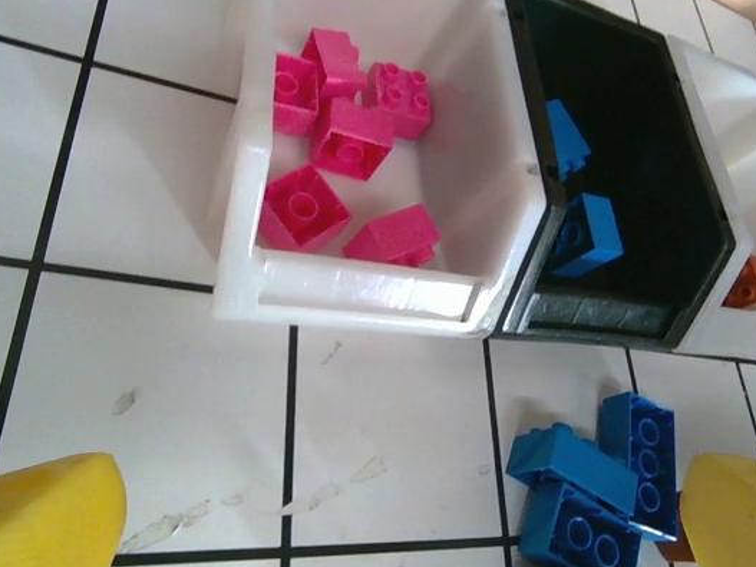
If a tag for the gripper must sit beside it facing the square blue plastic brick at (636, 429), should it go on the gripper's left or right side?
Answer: Right
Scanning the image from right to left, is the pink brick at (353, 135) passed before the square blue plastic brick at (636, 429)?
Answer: No
